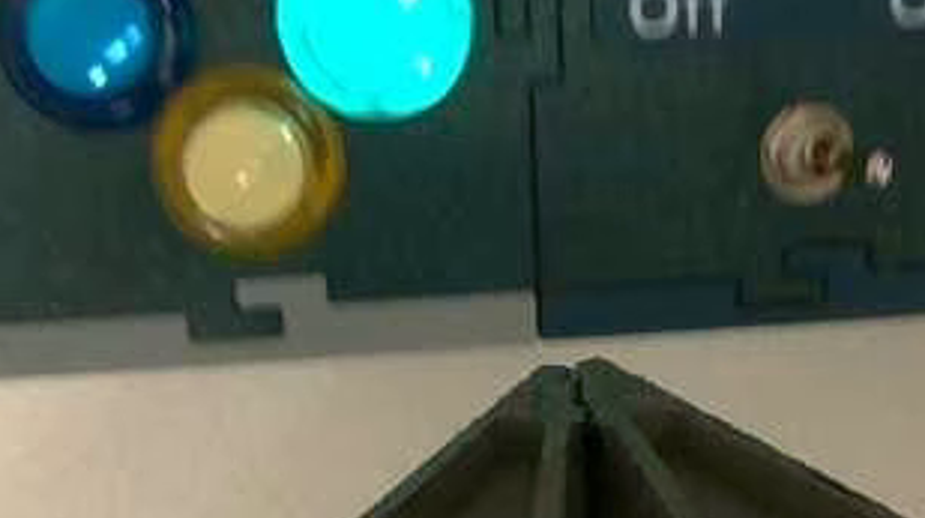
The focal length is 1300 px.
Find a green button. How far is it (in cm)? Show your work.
Pixel: (378, 16)
Opposite edges: (273, 16), (474, 16)
Size in pixels = 474 - 273 = 201 px
Actual size ~ 3.4 cm
Distance = focal length * actual size / size in pixels = 1300 * 3.4 / 201 = 22.0 cm
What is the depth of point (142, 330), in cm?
22.9
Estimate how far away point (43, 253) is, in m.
0.22
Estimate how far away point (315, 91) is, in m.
0.22
